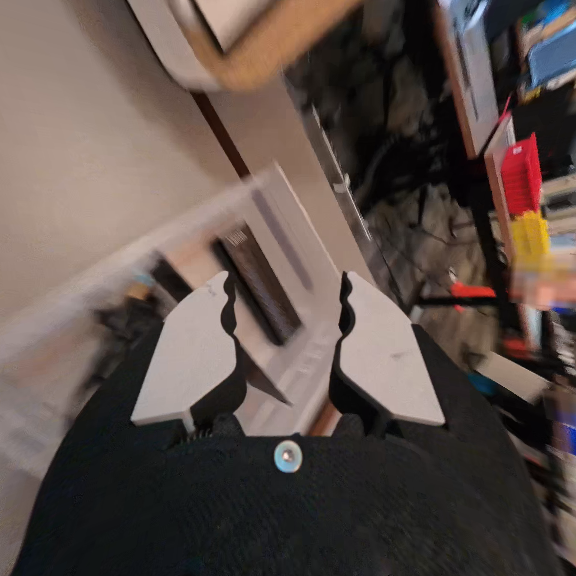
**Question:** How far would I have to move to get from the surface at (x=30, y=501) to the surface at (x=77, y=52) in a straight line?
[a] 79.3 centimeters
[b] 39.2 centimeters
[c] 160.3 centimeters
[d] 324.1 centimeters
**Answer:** b

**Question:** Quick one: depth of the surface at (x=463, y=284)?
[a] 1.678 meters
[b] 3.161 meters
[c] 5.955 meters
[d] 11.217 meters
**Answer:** b

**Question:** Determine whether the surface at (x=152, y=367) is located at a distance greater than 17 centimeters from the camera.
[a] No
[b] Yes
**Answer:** a

